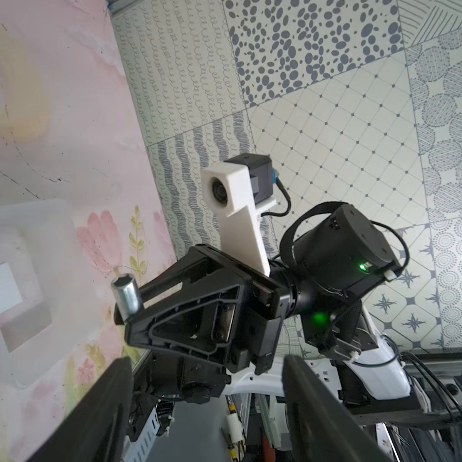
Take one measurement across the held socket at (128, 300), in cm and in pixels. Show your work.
True span ≈ 2.4 cm
Endpoints: (120, 275), (133, 315)
Span in the image = √((133 - 120)² + (315 - 275)²) = 42 px
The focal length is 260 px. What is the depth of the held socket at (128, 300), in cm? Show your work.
Distance from the camera = focal length × true span / span in the image = 260 × 2.4 / 42 = 14.9 cm
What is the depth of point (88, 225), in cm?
42.4
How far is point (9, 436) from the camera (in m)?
0.262
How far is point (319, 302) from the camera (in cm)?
25.3
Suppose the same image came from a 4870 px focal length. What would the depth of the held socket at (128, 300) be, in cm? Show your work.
Distance from the camera = focal length × true span / span in the image = 4870 × 2.4 / 42 = 278.3 cm
